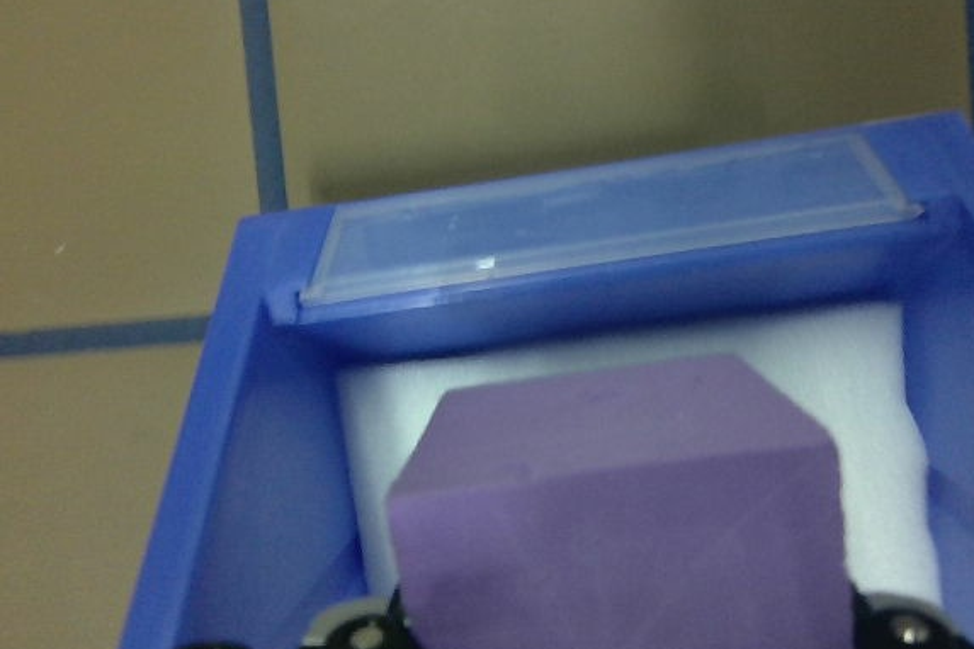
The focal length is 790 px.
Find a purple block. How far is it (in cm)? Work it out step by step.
Position in the image: (636, 520)
Edges: (390, 515), (840, 515)
Size in pixels = 840 - 390 = 450 px
Actual size ≈ 6.1 cm
Depth = focal length · actual size / size in pixels = 790 · 6.1 / 450 = 10.7 cm
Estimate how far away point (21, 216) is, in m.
0.298
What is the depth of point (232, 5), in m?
0.290
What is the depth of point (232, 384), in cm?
20.4
